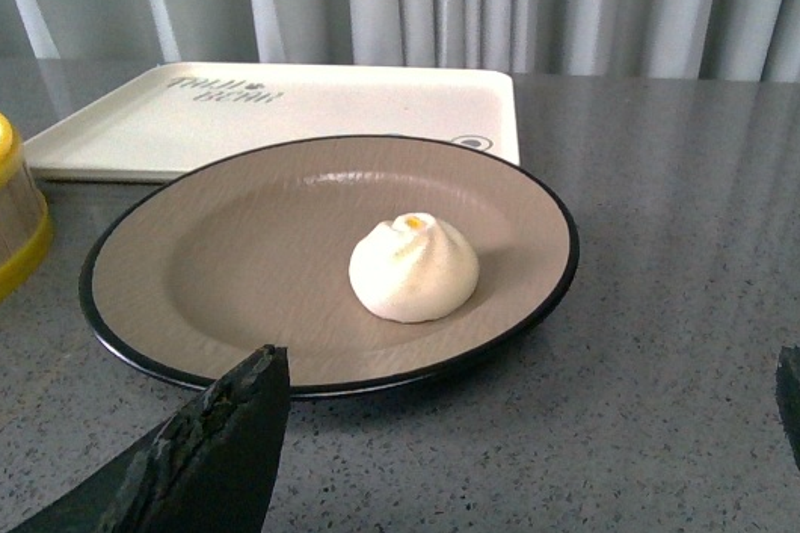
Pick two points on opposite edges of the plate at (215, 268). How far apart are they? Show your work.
Physical span ≈ 21.2 cm
Opposite edges: (82, 300), (575, 233)
Span in the image = √((575 - 82)² + (300 - 233)²) = 498 px
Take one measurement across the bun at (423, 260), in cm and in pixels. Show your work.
Physical span ≈ 5.3 cm
Opposite edges: (369, 310), (457, 230)
Span in the image = √((457 - 369)² + (310 - 230)²) = 119 px
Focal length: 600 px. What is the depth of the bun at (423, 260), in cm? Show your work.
Depth = focal length × physical span / span in the image = 600 × 5.3 / 119 = 26.7 cm
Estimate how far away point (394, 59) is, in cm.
70.0
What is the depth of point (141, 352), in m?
0.21
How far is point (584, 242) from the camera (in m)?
0.38
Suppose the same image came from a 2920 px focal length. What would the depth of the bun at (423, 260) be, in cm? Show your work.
Depth = focal length × physical span / span in the image = 2920 × 5.3 / 119 = 130.1 cm
